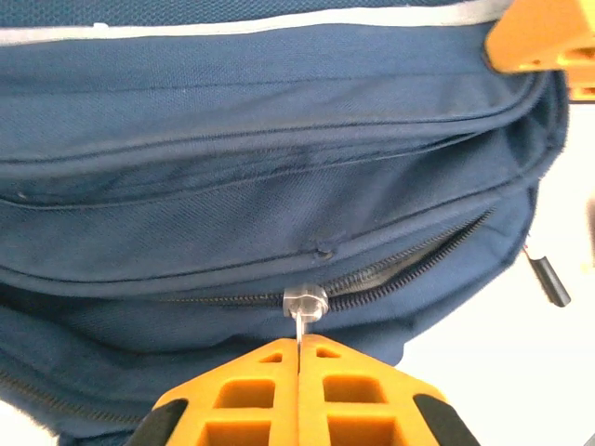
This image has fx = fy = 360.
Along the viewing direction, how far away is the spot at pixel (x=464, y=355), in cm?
The spot at pixel (x=464, y=355) appears at a camera distance of 25 cm.
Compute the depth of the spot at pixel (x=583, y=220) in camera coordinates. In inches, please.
The depth of the spot at pixel (x=583, y=220) is 12 in.
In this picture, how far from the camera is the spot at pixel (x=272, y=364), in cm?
From where the picture was taken, the spot at pixel (x=272, y=364) is about 7 cm away.
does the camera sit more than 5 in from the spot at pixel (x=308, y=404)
No
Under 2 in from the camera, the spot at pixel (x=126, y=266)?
No
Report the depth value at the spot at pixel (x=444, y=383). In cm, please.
The camera sees the spot at pixel (x=444, y=383) at a depth of 24 cm.
